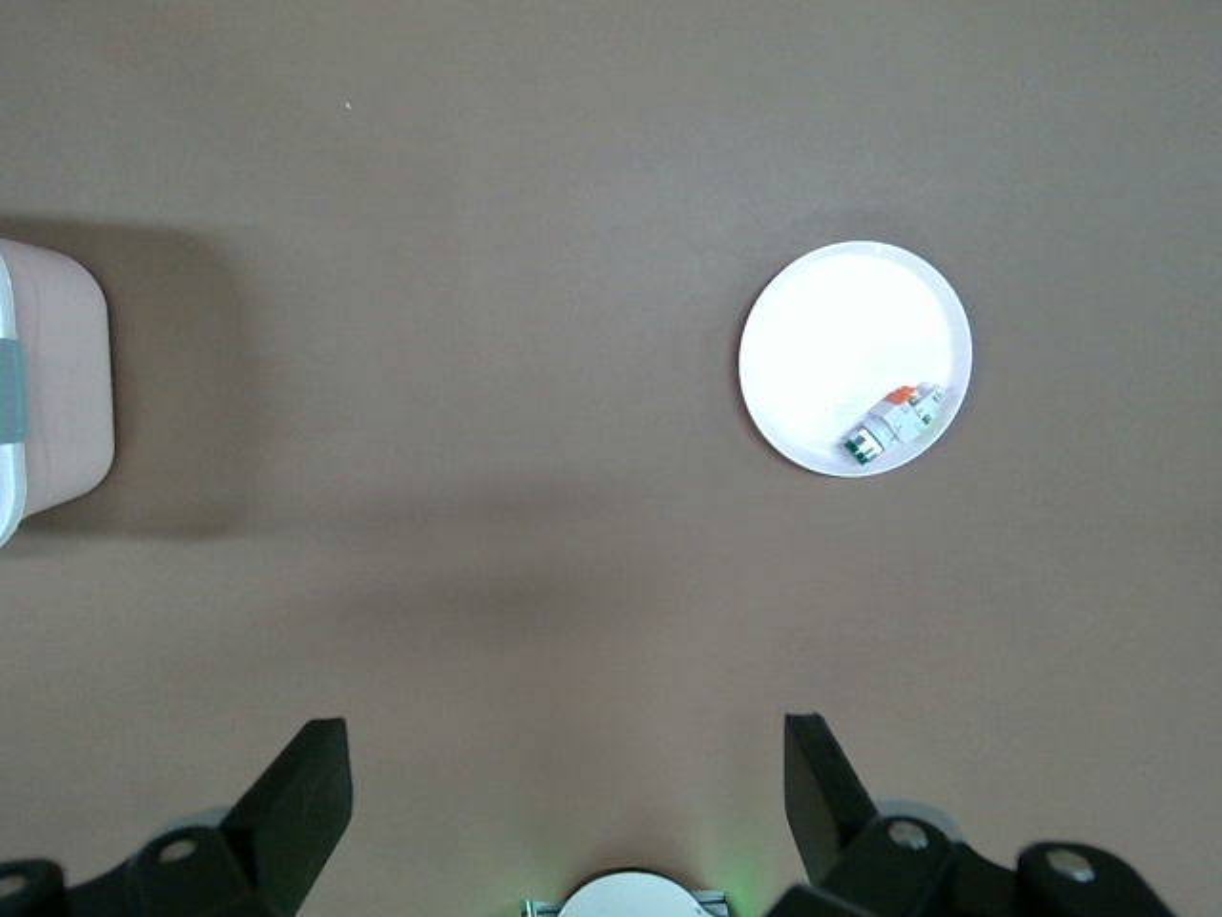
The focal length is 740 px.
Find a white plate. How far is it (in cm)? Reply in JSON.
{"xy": [860, 319], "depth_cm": 58.8}
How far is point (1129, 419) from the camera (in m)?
0.605
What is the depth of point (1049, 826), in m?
0.664
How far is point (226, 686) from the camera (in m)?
0.644
